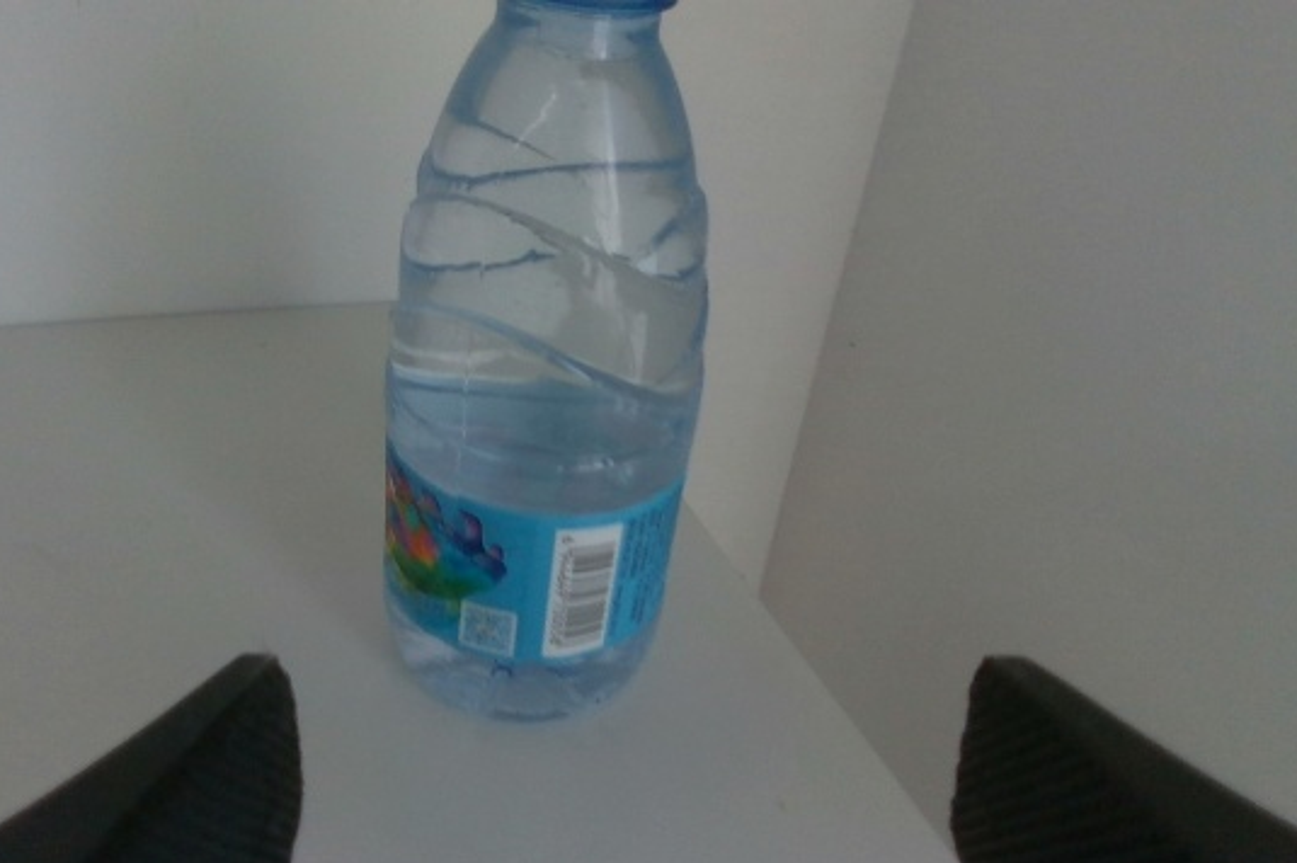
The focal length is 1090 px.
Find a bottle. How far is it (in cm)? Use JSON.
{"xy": [544, 367], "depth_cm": 19.8}
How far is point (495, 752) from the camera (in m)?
0.242
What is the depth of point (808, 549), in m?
0.505
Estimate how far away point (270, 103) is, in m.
0.349
